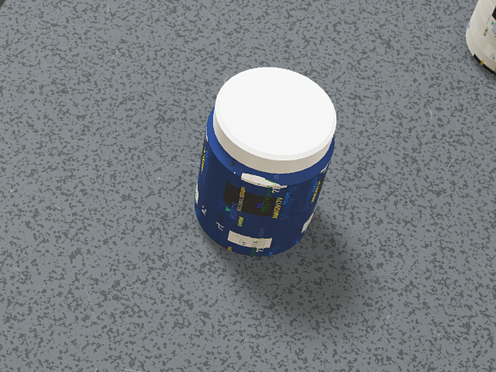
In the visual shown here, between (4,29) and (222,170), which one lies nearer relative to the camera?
(222,170)

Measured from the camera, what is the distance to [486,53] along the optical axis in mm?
699

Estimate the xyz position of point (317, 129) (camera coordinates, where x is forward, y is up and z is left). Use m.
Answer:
(0.533, 0.030, -0.036)

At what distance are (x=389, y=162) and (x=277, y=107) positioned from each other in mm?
137

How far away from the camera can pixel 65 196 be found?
600 millimetres

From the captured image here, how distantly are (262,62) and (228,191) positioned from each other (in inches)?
6.57

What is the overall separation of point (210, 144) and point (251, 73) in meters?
0.046

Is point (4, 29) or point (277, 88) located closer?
point (277, 88)

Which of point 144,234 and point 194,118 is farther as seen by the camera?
point 194,118

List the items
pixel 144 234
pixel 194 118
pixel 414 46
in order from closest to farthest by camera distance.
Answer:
pixel 144 234
pixel 194 118
pixel 414 46

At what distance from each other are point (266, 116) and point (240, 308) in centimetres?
11.3

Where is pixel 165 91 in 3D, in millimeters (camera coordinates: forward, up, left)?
(661, 62, 54)

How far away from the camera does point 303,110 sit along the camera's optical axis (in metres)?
0.540

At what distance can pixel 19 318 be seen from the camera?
548mm

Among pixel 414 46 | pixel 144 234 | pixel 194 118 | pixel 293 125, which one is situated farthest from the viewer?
pixel 414 46

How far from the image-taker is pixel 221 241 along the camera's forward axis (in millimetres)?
584

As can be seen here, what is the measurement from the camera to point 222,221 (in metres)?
0.569

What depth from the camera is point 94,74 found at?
66.1 cm

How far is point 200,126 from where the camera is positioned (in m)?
0.647

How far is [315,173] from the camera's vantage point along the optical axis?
0.540m

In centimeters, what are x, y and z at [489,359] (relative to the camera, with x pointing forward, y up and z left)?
(57.3, -9.8, -13.6)

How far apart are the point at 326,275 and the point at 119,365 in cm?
13.3

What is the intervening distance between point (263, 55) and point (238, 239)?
16.8 centimetres
